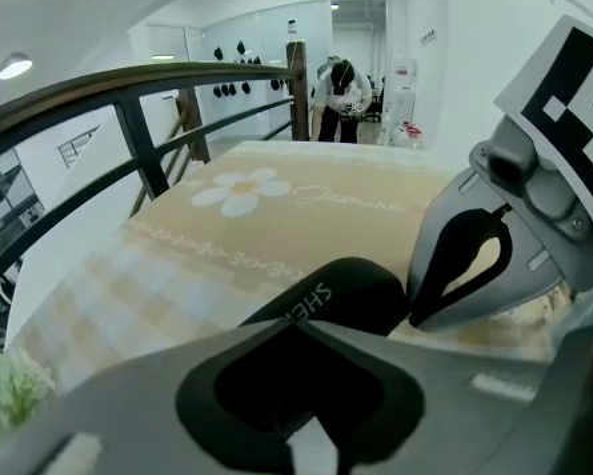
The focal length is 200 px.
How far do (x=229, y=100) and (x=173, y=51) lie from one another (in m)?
1.41

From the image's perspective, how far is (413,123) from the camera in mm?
1973

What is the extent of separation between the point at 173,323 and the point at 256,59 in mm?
4172

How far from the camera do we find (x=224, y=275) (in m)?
0.20

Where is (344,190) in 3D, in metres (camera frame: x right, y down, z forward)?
(0.080, -0.078, 0.323)

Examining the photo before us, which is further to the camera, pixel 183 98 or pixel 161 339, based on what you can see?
pixel 183 98

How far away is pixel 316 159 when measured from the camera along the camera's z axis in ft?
1.43

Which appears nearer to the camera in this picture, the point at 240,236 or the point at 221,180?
the point at 240,236

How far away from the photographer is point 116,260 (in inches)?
8.66

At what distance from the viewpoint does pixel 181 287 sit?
0.19 meters

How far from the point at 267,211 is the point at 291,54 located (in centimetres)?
182.0

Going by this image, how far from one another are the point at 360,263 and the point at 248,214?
0.19 meters

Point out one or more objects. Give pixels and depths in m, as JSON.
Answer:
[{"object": "case", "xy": [339, 288], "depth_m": 0.132}]

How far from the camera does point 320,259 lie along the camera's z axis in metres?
0.21

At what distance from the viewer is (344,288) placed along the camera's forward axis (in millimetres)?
132

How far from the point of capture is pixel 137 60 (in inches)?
69.50

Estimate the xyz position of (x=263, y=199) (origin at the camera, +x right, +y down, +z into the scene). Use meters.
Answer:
(-0.053, -0.060, 0.313)

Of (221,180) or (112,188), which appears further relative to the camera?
(112,188)
